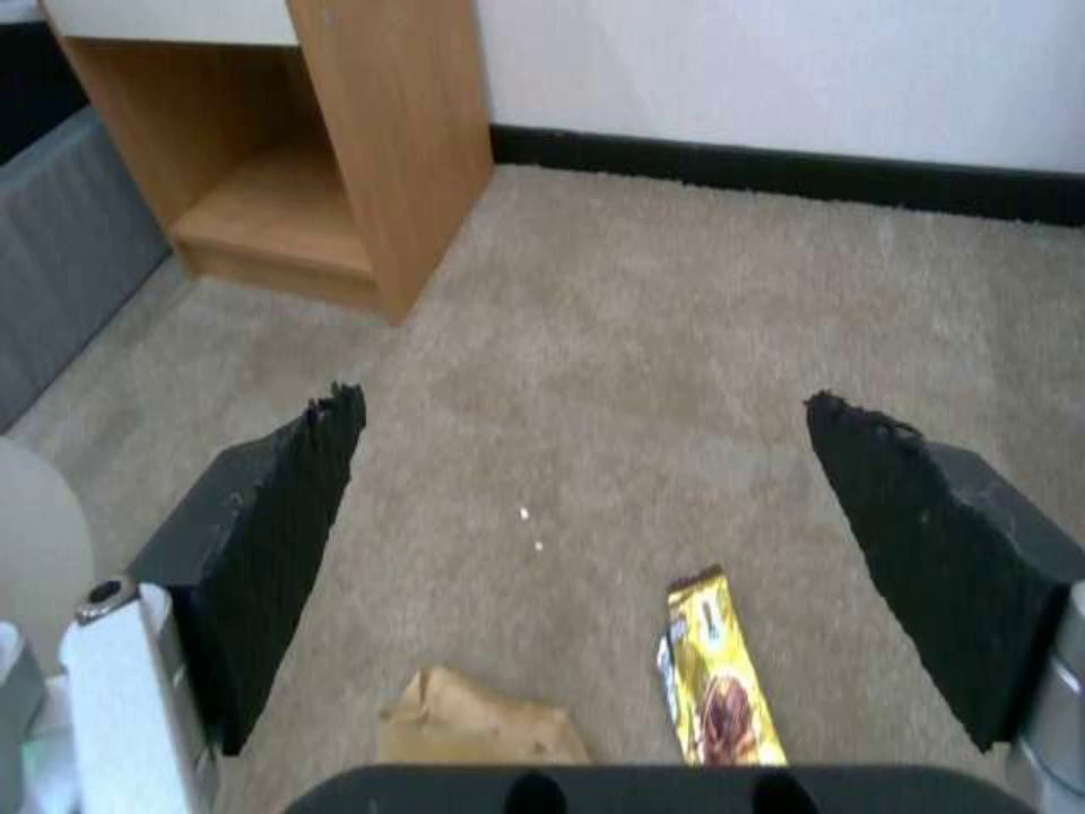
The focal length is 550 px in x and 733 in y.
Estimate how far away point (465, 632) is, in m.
0.49
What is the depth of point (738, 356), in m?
0.63
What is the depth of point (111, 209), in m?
0.81
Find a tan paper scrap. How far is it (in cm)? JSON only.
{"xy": [475, 717], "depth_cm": 43.3}
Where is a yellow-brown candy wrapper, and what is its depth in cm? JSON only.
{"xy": [718, 678], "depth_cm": 43.2}
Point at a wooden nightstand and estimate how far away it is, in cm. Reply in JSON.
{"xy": [339, 148], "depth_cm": 60.3}
